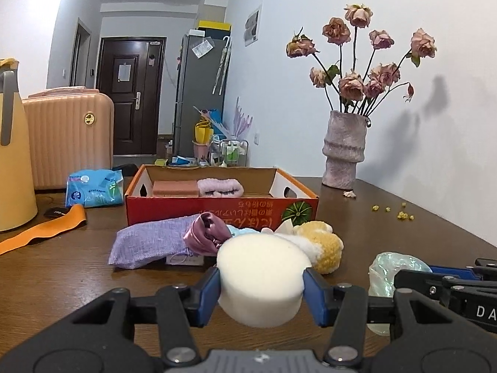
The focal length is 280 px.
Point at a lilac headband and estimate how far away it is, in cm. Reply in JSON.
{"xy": [220, 187], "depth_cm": 60.1}
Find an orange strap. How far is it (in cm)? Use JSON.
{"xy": [35, 235], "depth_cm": 34.6}
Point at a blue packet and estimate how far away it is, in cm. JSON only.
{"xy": [93, 188], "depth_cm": 48.7}
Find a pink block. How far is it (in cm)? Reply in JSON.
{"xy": [176, 188], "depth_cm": 56.5}
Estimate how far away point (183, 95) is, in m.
2.859
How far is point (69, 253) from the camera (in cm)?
33.2
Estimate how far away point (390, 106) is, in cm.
86.8
